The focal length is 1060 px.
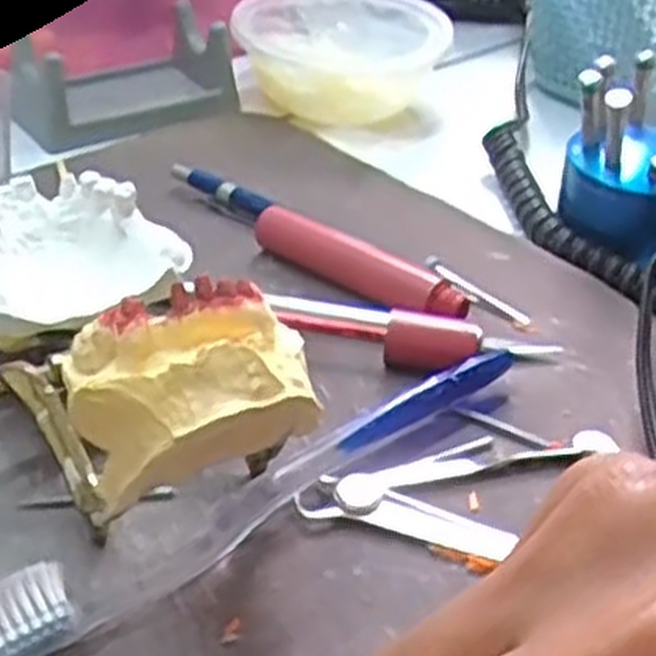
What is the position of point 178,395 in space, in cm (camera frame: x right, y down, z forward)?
(-3.2, 1.4, 22.8)

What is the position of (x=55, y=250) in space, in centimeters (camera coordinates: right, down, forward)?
(-8.8, -2.5, 34.4)

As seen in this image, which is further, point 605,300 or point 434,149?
point 434,149

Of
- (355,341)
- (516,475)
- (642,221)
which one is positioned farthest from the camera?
(642,221)

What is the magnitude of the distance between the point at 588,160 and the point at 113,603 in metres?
0.246

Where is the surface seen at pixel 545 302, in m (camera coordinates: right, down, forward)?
(0.079, -0.009, 0.384)

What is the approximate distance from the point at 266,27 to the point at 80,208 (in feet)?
0.613

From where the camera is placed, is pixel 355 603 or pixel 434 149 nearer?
pixel 355 603

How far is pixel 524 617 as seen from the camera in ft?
0.439

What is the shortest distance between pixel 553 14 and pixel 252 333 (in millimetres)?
331

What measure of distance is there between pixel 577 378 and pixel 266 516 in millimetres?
120

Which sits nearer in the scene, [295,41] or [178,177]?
[178,177]

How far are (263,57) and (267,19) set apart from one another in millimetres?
37

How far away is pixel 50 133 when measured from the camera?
464mm

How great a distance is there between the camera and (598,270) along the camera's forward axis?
39.5 centimetres

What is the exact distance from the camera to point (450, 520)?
0.290m

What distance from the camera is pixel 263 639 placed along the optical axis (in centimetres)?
26.2

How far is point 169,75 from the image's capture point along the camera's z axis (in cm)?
52.4

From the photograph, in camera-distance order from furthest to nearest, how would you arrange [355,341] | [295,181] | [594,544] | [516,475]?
1. [295,181]
2. [355,341]
3. [516,475]
4. [594,544]

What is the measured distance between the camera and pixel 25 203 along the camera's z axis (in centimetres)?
34.6

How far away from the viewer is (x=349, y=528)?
0.290 meters

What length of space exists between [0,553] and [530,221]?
241 millimetres

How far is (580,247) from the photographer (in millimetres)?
399
